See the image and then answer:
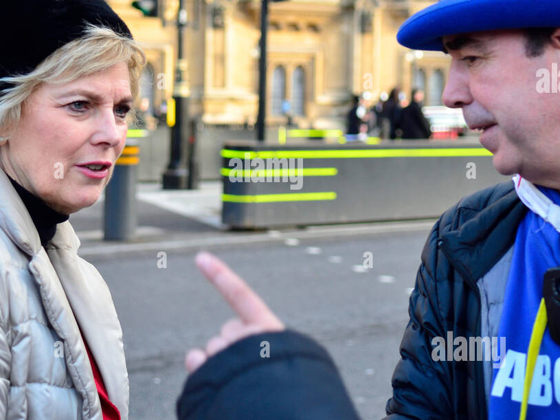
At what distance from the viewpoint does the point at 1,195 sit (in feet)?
6.24

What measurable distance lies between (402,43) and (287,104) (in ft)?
94.7

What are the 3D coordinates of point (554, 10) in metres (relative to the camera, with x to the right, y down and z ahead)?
(0.51, -0.37, 1.77)

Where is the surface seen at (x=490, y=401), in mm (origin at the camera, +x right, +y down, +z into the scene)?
(384, 348, 1735)

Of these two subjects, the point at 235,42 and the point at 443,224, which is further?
the point at 235,42

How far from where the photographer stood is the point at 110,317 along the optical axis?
2.13m

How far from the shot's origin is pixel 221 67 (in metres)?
30.3

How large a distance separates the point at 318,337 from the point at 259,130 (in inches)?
257

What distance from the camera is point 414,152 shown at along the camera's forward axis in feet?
43.9

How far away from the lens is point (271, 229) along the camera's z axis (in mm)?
12095

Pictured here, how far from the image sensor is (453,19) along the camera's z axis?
186 centimetres

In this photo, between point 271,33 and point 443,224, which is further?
point 271,33

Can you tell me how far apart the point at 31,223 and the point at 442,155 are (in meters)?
12.1

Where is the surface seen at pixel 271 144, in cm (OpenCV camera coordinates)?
(-11, -84, 1220)

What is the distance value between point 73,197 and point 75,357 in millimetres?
369

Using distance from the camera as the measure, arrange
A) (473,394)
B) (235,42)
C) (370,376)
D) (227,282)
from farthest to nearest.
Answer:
(235,42) → (370,376) → (473,394) → (227,282)

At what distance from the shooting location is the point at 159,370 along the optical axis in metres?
5.82

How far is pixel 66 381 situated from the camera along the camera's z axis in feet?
6.15

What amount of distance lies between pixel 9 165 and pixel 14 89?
0.19 m

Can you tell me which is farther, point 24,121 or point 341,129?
point 341,129

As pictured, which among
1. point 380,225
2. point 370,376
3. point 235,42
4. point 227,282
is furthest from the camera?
point 235,42

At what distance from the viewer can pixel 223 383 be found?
3.47 ft

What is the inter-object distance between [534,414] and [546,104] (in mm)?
580
